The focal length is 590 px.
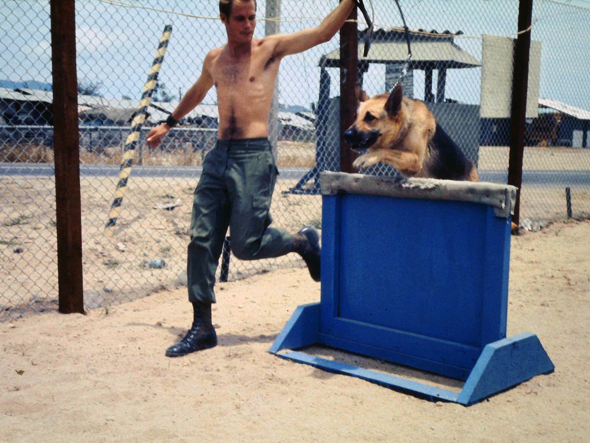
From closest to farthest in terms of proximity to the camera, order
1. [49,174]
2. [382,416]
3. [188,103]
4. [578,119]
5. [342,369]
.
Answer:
[382,416]
[342,369]
[188,103]
[49,174]
[578,119]

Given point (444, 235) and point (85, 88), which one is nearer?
point (444, 235)

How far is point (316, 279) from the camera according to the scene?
3835 millimetres

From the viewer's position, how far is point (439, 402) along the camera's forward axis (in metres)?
2.62

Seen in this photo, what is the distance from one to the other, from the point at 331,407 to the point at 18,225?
5048mm

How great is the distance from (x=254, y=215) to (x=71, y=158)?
55.5 inches

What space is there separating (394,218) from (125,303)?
229cm

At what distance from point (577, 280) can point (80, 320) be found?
3972 mm

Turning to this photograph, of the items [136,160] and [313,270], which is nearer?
[313,270]

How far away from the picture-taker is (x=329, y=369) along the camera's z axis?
3.02 meters

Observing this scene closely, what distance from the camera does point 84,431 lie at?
2.29 meters

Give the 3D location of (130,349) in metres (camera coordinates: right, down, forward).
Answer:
(-0.93, 0.72, 3.33)

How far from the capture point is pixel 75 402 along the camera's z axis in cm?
259

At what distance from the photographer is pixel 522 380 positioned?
2840mm

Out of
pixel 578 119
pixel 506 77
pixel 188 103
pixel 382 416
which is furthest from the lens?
pixel 578 119

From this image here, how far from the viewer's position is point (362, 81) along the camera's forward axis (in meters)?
7.37

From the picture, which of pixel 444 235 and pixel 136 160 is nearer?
pixel 444 235

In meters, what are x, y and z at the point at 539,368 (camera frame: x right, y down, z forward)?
(1.23, 0.74, 2.94)

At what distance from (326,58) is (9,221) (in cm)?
400

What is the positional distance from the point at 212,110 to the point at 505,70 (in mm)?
9407

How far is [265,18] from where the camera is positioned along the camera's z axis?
504 centimetres

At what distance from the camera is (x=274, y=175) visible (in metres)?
3.45

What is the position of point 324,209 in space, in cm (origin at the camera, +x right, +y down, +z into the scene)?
(16, -7, 333)
